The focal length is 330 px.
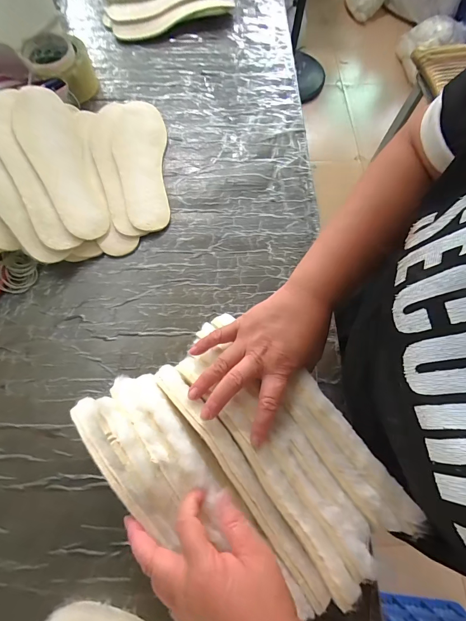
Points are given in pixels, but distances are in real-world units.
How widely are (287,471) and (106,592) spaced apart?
0.239 m

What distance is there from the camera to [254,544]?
0.902ft

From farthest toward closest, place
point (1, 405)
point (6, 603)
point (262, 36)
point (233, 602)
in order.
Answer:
point (262, 36), point (1, 405), point (6, 603), point (233, 602)

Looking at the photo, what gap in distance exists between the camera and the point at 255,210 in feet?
1.708

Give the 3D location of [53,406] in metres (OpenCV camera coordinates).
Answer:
(-0.230, 0.122, 0.420)

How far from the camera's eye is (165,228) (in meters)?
0.504

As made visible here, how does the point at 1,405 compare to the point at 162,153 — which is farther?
the point at 162,153

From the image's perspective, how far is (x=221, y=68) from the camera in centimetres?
60.7

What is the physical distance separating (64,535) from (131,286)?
30.8cm

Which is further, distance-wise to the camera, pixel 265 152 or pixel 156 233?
pixel 265 152

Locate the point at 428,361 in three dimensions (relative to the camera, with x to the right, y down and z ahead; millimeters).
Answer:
(128, 33, 222)

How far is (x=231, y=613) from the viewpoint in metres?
0.244

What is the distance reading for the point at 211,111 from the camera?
1.891 feet

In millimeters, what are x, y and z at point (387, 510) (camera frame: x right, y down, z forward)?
(148, 192, 332)

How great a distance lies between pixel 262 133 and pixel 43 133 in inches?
13.97

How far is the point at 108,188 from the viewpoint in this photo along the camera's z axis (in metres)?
0.501

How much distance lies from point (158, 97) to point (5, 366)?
52.2 centimetres

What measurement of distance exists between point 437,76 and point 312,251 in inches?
38.15

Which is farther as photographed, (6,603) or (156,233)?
(156,233)

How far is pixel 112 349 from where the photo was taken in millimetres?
447

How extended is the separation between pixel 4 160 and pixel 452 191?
1.737ft

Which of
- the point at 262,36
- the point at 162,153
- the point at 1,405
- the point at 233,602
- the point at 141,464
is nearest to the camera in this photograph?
the point at 233,602

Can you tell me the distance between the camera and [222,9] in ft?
2.044
